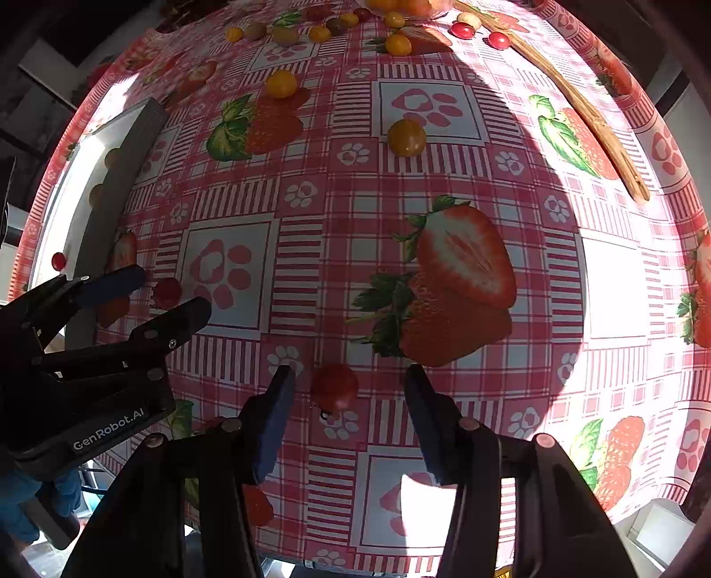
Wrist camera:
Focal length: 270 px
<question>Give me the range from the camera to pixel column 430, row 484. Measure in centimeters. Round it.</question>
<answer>11 cm</answer>
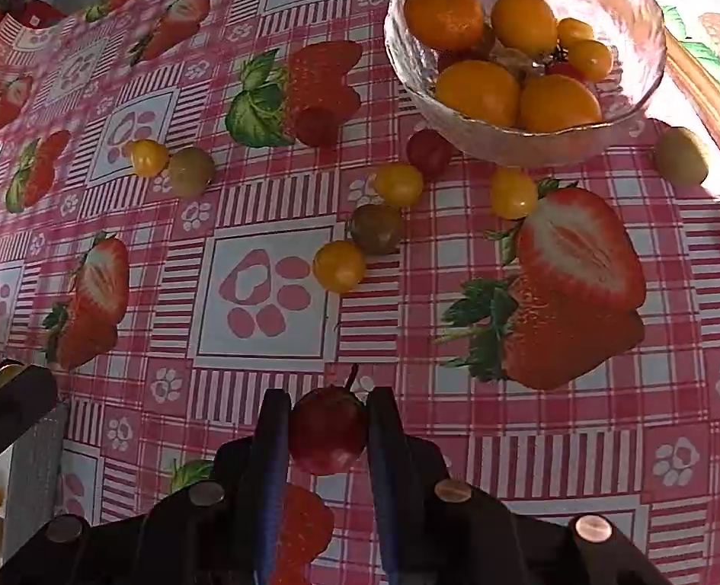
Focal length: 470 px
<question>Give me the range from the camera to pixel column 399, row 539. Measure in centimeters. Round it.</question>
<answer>7 cm</answer>
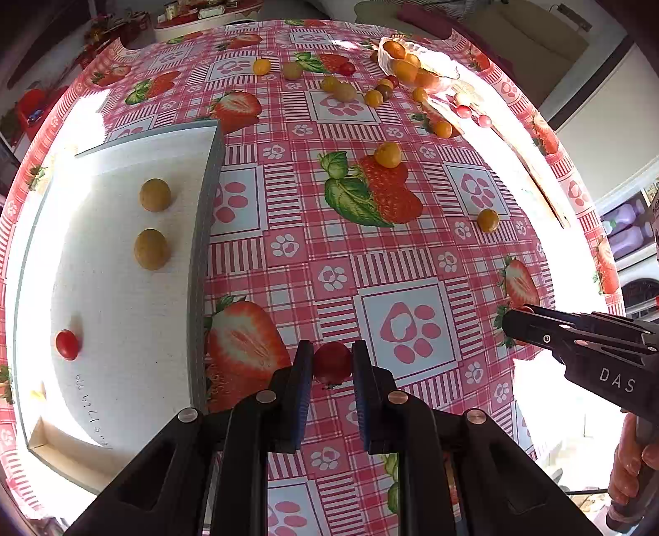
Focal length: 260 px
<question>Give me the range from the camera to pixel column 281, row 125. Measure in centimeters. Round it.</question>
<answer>22 cm</answer>
